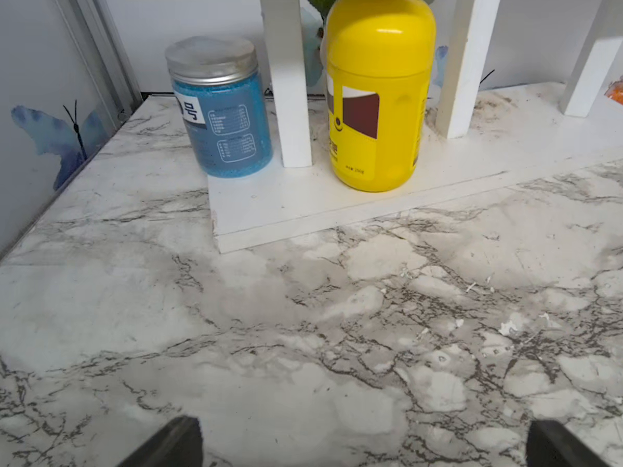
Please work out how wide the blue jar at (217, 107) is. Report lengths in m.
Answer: Just about 0.059 metres.
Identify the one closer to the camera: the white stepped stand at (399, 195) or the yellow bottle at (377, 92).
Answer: The yellow bottle is closer.
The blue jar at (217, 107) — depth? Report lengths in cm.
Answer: Estimated at 24.4 centimetres.
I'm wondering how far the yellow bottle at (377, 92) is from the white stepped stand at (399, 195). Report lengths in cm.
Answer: Around 8.2 centimetres.
